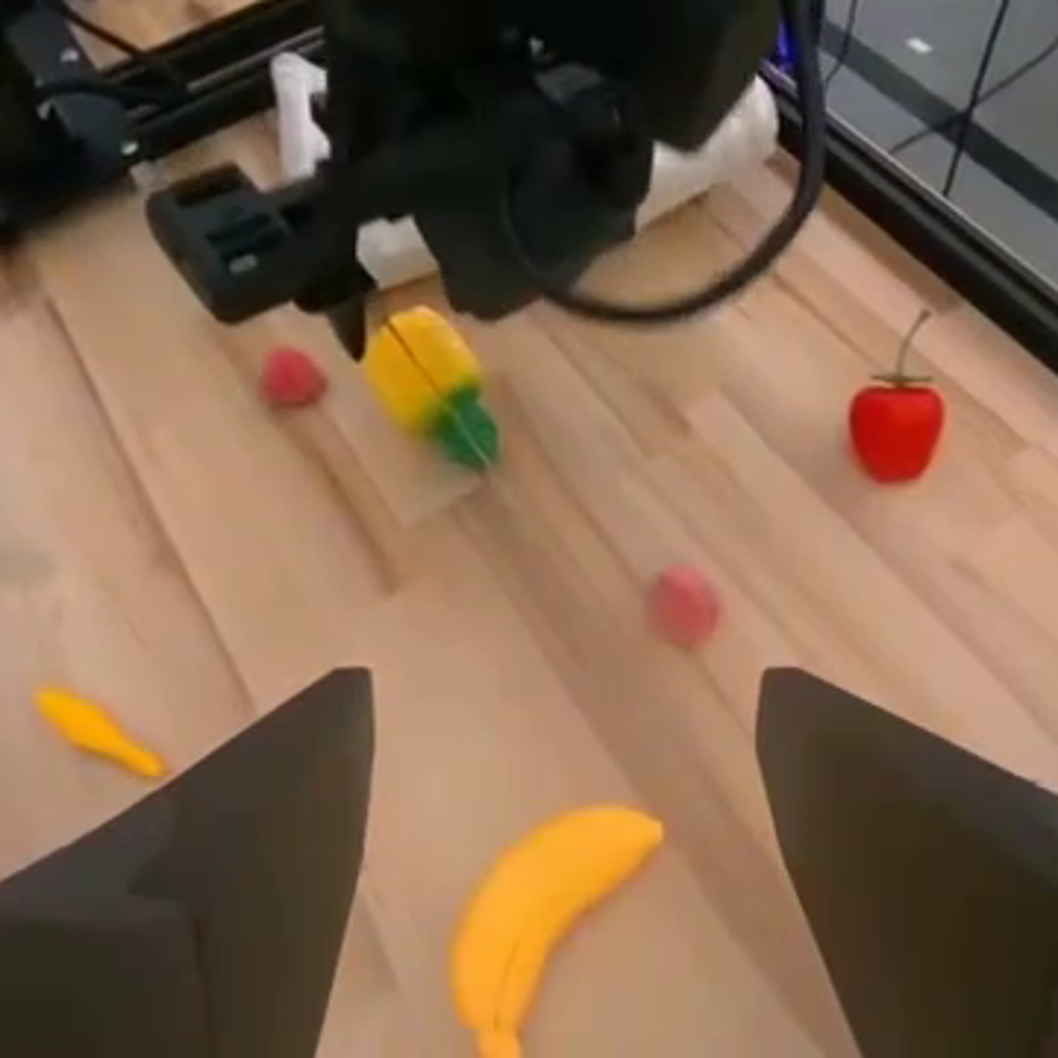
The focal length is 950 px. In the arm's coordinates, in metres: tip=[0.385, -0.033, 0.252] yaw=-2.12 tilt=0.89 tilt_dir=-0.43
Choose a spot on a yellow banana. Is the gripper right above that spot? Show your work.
Yellow banana: pixel (551, 897)
Going straight down, the gripper lands at: (620, 957)
Offset right in the image ~ -0.022 m
Offset up in the image ~ 0.016 m
Image right, in the arm's axes = (cos(yaw), sin(yaw)) = (cos(-2.12), sin(-2.12)) = (-0.522, -0.853)
Image up, in the arm's axes = (-sin(yaw), cos(yaw)) = (0.853, -0.522)
Move = offset right * image right + offset up * image up = -0.022 * (-0.522, -0.853) + 0.016 * (0.853, -0.522) = (0.025, 0.010) m
New position = tip + move = (0.385, -0.033) + (0.025, 0.010) = (0.410, -0.023) m
Distance to move = sqrt(0.025**2 + 0.010**2) = 0.027 m
Lined up (within 0.02 m)? 0.027 >= 0.02, so no
